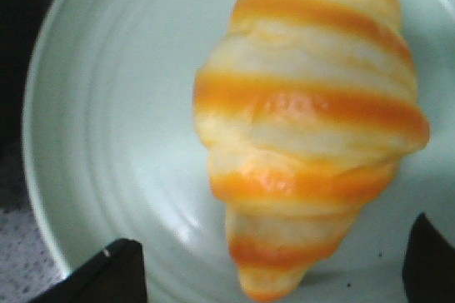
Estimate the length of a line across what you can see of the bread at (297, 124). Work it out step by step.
Physical span ≈ 7.1 cm
Edges: (208, 147), (416, 95)
Apparent span = √((416 − 208)² + (147 − 95)²) = 214 px
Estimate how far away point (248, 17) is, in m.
0.132
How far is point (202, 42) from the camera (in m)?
0.173
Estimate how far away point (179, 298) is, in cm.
15.8
